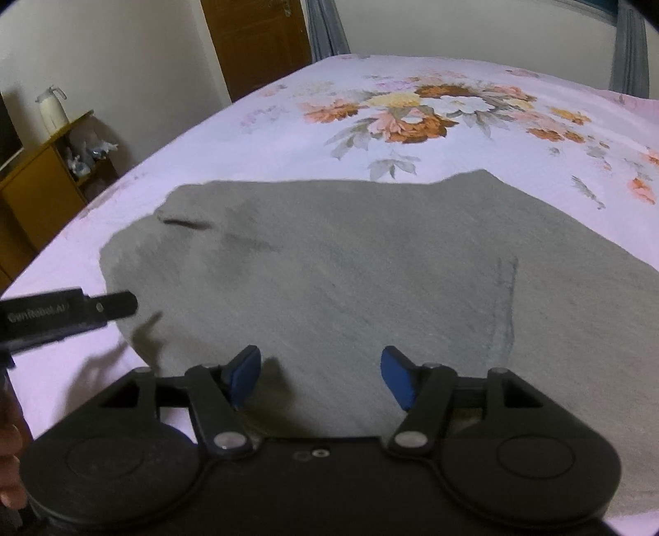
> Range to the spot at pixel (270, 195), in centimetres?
25.3
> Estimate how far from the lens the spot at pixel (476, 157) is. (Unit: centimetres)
31.1
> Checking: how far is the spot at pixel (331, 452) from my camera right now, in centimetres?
5.5
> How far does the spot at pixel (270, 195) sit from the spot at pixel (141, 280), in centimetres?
13.1
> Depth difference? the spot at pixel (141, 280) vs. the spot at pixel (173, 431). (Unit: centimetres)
16.2
